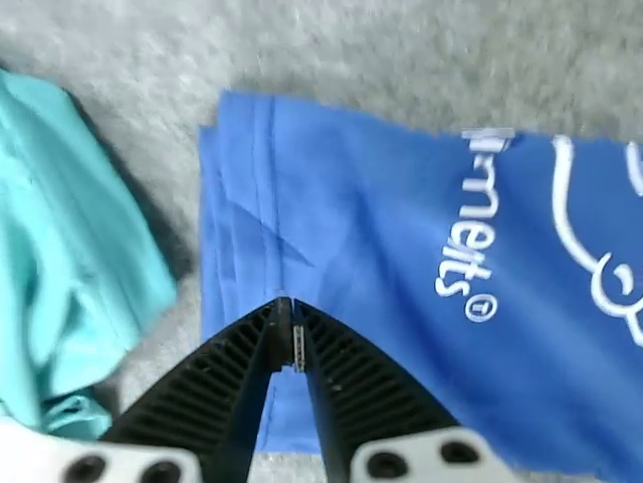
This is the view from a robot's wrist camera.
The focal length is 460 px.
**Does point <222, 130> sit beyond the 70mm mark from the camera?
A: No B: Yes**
B

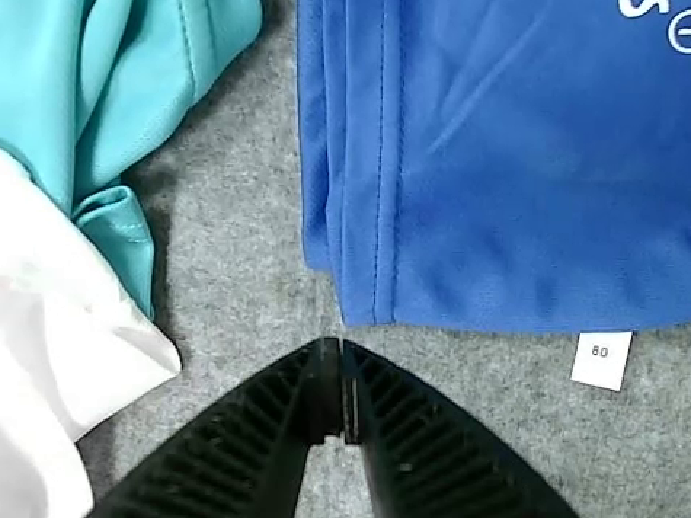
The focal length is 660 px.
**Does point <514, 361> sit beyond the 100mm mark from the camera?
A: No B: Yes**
B

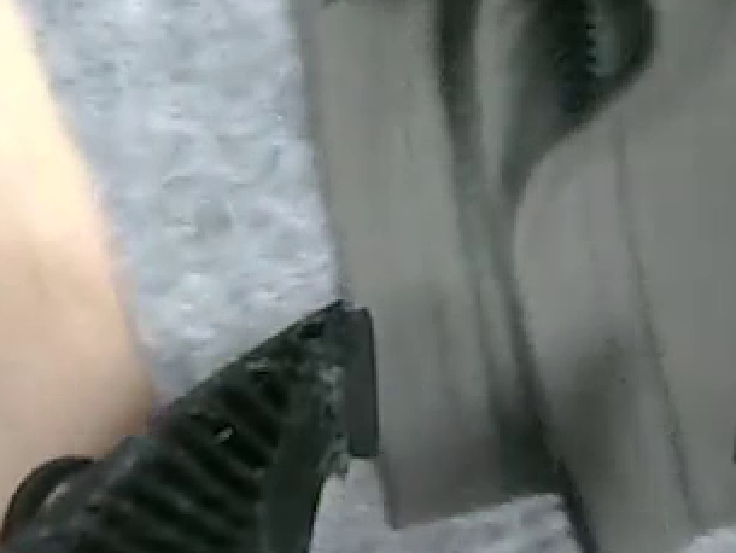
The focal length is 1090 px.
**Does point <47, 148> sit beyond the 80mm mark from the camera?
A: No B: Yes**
B

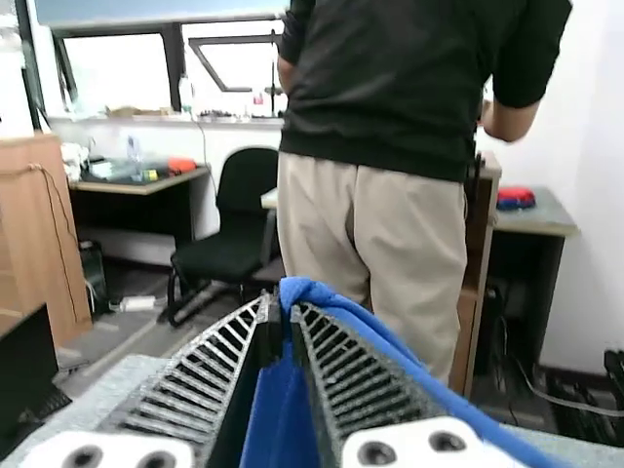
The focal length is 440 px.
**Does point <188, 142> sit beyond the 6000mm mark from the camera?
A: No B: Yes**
A

